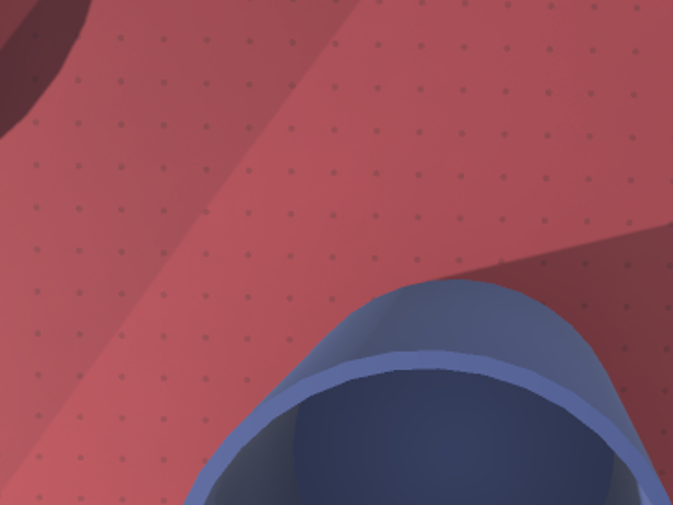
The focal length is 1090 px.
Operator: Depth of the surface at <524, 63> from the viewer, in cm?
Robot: 27.1 centimetres
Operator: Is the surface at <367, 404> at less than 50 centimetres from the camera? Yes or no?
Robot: yes
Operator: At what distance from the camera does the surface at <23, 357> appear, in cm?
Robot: 29.6 centimetres
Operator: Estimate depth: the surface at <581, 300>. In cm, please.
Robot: 27.3 centimetres
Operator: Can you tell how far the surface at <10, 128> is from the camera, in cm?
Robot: 29.2 centimetres
